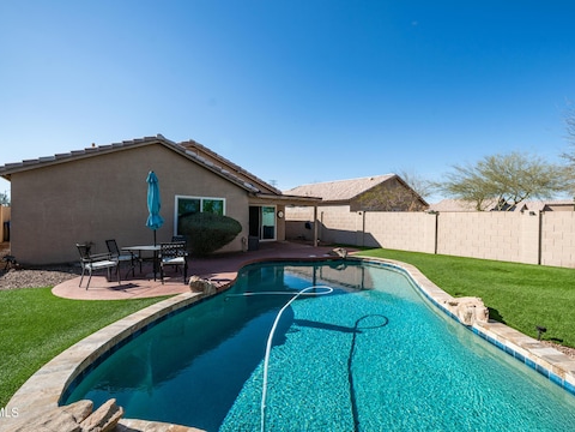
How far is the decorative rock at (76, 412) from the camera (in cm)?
280.2
